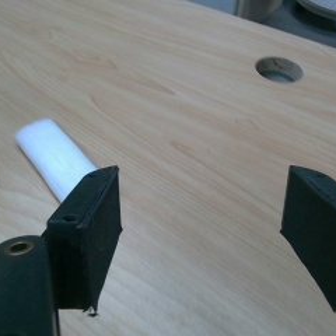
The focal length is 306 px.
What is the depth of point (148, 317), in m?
0.159
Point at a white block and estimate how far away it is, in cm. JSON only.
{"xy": [52, 159], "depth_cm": 21.0}
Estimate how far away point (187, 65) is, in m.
0.312
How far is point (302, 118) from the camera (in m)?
0.264
